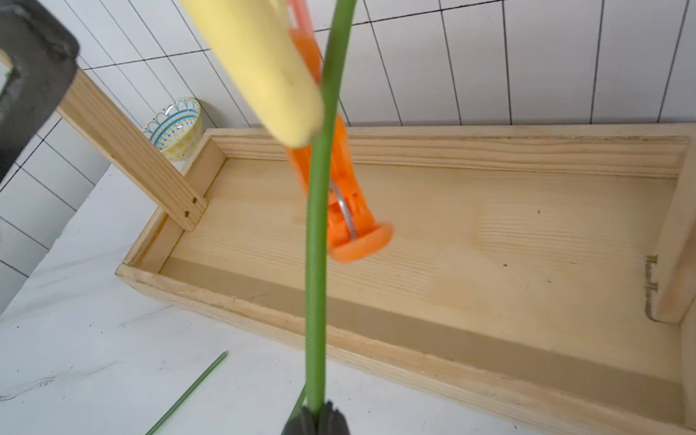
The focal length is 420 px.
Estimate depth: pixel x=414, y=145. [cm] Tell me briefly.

In this image, the depth of pixel x=414, y=145 is roughly 46.4cm.

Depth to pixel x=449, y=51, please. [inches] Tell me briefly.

The distance between the lens and pixel x=449, y=51 is 18.1in.

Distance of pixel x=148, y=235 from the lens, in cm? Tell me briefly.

Pixel x=148, y=235 lies at roughly 52.4cm from the camera.

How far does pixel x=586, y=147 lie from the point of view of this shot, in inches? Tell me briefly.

From where the picture was taken, pixel x=586, y=147 is about 15.2in away.

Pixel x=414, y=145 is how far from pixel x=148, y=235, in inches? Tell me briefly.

The direct distance between pixel x=148, y=235 and pixel x=414, y=145 works out to 13.8in.

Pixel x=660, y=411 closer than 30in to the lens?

Yes

